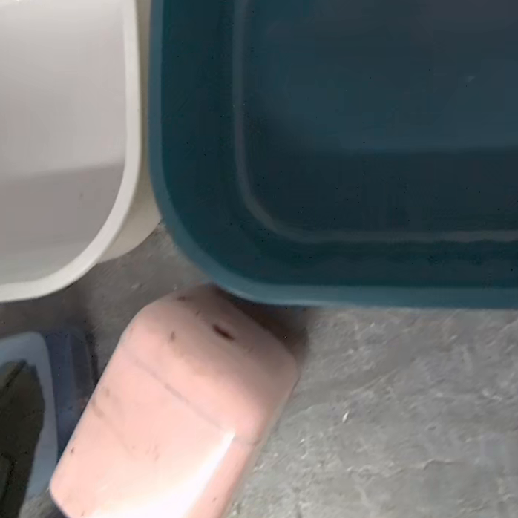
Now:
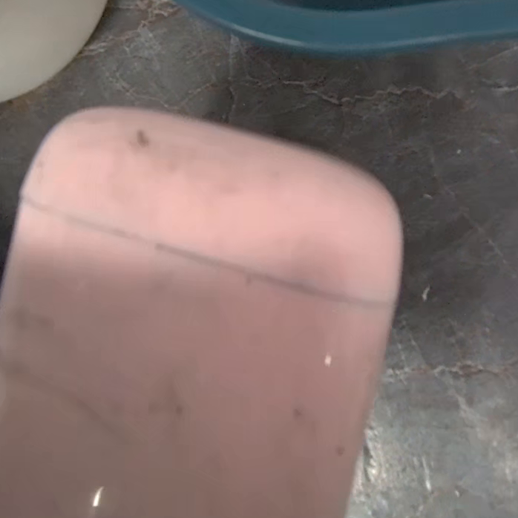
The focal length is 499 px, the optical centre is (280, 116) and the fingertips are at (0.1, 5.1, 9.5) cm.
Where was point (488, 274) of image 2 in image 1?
[385, 410]
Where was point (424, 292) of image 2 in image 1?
[344, 415]
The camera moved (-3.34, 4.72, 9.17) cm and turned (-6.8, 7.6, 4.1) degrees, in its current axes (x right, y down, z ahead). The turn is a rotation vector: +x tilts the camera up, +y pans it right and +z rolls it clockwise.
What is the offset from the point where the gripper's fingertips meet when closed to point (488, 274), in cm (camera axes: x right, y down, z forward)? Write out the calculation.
Match in image 1: (385, 410)
Lens distortion: small
With the camera's turn undone = (385, 410) rotated by (6.8, -7.6, -4.1) degrees = (330, 325)
Parallax in x = 330 − 488 = -158 px
Pixels from centre = 330 − 280 = 50 px
Depth = (focal length × move right − pixels from centre × move ahead) / parallax = (499 × (-3.34) − 50 × 9.17) / (-158) = (-1666.66 − 458.5) / (-158) = -2125.16 / (-158) = 13.5 cm
Right of the camera ≈ 5.7 cm
Down from the camera ≈ 4.0 cm
Offset = (right, down, depth) − fingertips = (5.7, 4.0, 13.5) − (0.1, 5.1, 9.5) = (5.6, -1.1, 4.0) cm
Between the fingers? no
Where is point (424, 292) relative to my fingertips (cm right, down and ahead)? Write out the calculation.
Match in image 1: (344, 415)
Lens distortion: small
With the camera's turn undone = (344, 415) rotated by (6.8, -7.6, -4.1) degrees = (293, 334)
Parallax in x = 293 − 424 = -131 px
Pixels from centre = 293 − 280 = 13 px
Depth = (focal length × move right − pixels from centre × move ahead) / parallax = (499 × (-3.34) − 13 × 9.17) / (-131) = (-1666.66 − 119.21) / (-131) = -1785.87 / (-131) = 13.6 cm
Right of the camera ≈ 4.0 cm
Down from the camera ≈ 4.5 cm
Offset = (right, down, depth) − fingertips = (4.0, 4.5, 13.6) − (0.1, 5.1, 9.5) = (3.9, -0.6, 4.1) cm
Between the fingers? no
